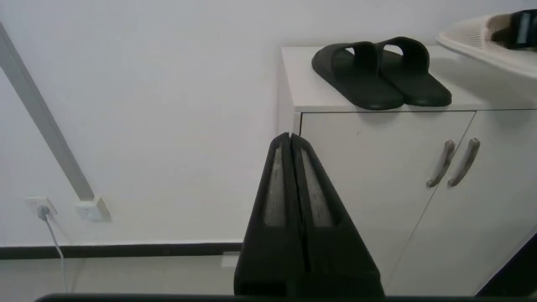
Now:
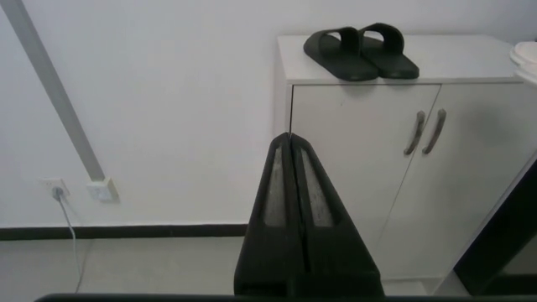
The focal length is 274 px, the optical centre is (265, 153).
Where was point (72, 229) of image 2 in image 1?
[59, 248]
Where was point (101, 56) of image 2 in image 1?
[85, 69]
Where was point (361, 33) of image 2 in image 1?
[379, 48]
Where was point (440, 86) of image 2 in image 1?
[474, 113]
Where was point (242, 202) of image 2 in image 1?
[242, 221]
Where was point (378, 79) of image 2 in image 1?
[403, 106]
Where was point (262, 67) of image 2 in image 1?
[264, 80]
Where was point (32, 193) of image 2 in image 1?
[16, 212]
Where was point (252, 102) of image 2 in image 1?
[253, 118]
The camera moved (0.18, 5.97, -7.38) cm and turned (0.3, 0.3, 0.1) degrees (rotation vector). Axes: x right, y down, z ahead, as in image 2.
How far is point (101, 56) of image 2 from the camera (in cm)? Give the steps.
Match in image 1: (85, 69)
Lens distortion: small
With the camera's turn undone = (85, 69) rotated by (-0.3, -0.3, -0.1) degrees = (83, 71)
Shift in x = 83 - 101 = -18 px
Pixels from centre = 83 - 265 = -182 px
Depth = (focal length × move right - pixels from centre × move ahead) / shift = (274 × 0.18 - (-182) × (-7.38)) / (-18) = (49.32 - 1343.16) / (-18) = -1293.84 / (-18) = 71.9 cm
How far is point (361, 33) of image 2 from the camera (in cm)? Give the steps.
Match in image 1: (379, 48)
Lens distortion: small
With the camera's turn undone = (379, 48) rotated by (-0.3, -0.3, -0.1) degrees = (377, 50)
Shift in y = 50 - 33 = 17 px
Pixels from centre = 50 - 153 = -103 px
Depth = (focal length × move down - pixels from centre × move ahead) / shift = (274 × 5.97 - (-103) × (-7.38)) / 17 = (1635.78 - 760.14) / 17 = 875.64 / 17 = 51.5 cm
